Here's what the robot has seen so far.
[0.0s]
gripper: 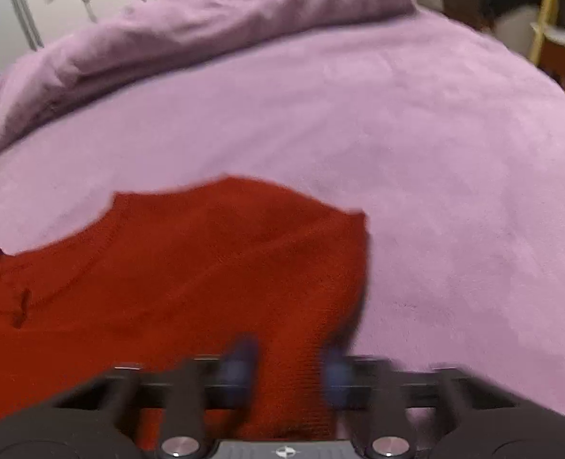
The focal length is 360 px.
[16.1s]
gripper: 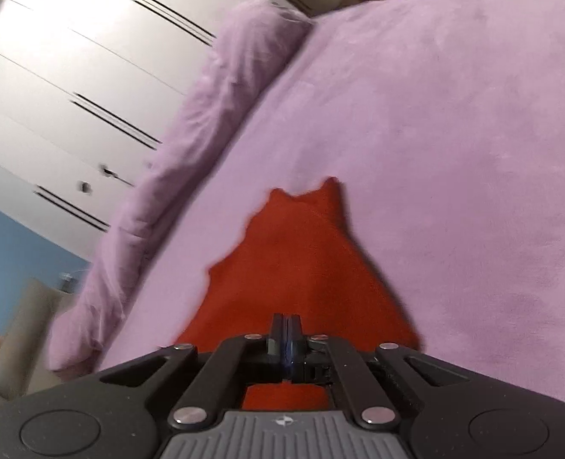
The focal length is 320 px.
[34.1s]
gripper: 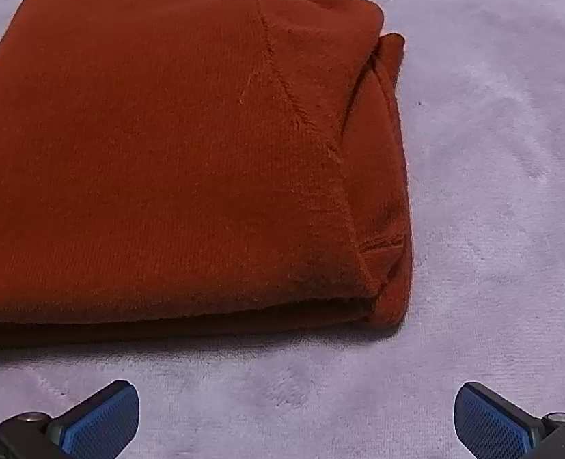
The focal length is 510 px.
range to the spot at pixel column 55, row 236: 20.3 cm
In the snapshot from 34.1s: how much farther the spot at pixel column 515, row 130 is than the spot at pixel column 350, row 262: 7.4 cm
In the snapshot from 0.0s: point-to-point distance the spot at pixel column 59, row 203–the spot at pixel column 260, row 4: 49.1 cm
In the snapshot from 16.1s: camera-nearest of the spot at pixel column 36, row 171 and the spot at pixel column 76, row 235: the spot at pixel column 36, row 171
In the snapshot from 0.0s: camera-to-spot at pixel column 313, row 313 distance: 13.9 cm
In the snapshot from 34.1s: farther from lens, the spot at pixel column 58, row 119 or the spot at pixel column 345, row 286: the spot at pixel column 58, row 119
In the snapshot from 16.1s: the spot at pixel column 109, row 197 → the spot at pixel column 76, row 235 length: 49.5 cm
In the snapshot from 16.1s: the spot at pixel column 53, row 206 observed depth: 203.1 cm
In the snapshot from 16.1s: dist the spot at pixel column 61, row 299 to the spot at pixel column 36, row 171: 101.7 cm
